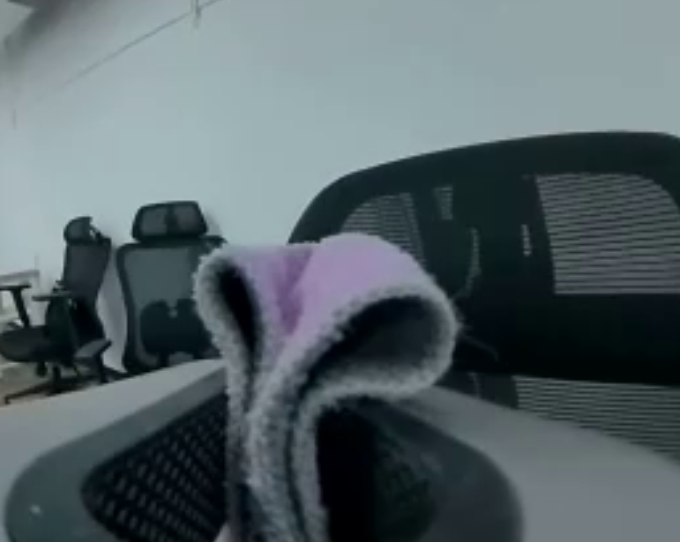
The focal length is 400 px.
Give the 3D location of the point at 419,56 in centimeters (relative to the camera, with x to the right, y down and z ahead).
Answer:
(29.0, -71.4, 123.8)

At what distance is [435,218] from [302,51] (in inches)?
54.72

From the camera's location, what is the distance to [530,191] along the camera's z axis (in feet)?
0.923

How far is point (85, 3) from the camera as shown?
6.683 ft

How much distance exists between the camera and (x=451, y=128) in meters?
1.252

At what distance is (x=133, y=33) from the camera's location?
6.078 ft

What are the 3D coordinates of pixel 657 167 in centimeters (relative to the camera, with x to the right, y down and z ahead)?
(19.7, -5.2, 21.4)

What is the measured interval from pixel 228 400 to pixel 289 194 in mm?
1525

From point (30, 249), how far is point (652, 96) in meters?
3.923

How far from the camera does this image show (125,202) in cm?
207.0

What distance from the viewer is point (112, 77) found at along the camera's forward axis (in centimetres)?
198.5

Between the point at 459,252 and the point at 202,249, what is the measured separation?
1615 mm

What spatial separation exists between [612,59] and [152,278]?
192.4cm

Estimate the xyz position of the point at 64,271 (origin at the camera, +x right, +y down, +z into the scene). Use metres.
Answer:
(-1.755, 0.079, 2.275)

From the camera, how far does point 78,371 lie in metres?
2.251

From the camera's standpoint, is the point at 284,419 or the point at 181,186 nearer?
the point at 284,419

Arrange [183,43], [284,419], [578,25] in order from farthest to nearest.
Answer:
[183,43]
[578,25]
[284,419]

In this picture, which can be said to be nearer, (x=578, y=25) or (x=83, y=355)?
(x=578, y=25)

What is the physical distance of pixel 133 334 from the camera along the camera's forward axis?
1642mm

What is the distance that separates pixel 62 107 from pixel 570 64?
3040 mm

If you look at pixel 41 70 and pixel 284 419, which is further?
pixel 41 70

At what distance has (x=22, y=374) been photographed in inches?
89.55

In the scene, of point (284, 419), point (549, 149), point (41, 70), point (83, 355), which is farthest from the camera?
point (41, 70)
